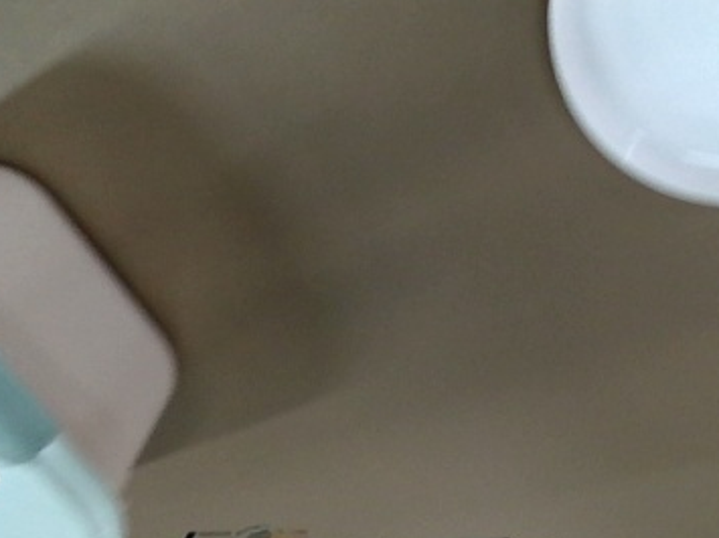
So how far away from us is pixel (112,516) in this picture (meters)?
~0.401 m
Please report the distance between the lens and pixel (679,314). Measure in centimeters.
~42.5 cm
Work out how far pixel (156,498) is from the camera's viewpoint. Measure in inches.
~24.1 in
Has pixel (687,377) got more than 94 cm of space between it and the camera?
nope
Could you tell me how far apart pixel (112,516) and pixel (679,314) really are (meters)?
~0.320 m
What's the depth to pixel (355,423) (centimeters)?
~52.3 cm
